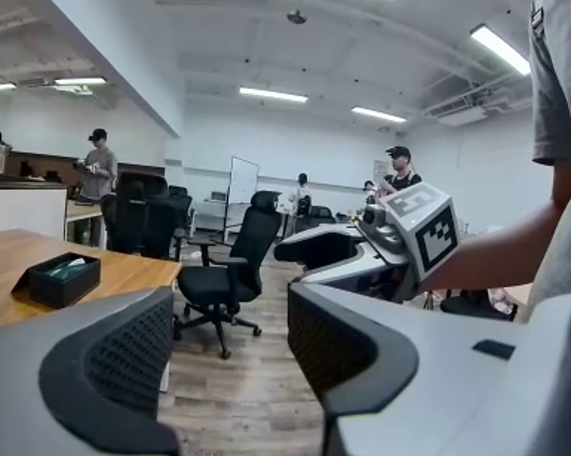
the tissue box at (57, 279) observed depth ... 0.39 metres
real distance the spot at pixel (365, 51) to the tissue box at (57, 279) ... 4.32 metres
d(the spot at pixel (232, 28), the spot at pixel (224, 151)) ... 2.66 metres
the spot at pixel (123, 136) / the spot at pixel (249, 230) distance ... 4.38 metres
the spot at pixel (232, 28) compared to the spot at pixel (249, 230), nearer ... The spot at pixel (249, 230)
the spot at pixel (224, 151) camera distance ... 4.62 metres
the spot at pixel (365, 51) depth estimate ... 2.90 metres
